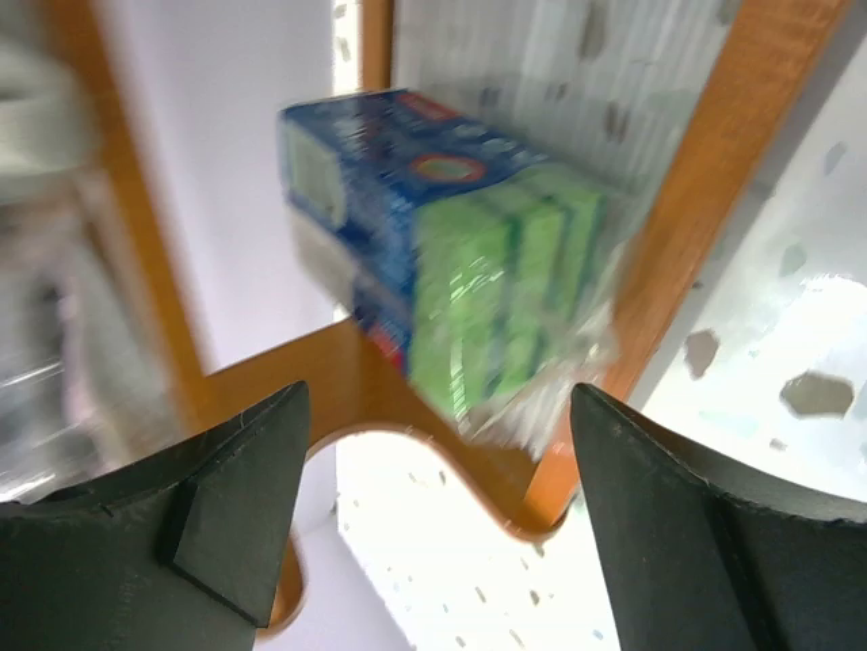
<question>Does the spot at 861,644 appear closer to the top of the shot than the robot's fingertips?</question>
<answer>no</answer>
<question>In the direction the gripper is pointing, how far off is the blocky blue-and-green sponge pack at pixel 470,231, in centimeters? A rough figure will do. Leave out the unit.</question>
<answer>3</answer>
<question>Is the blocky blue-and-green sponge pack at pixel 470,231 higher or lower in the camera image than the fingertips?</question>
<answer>higher</answer>
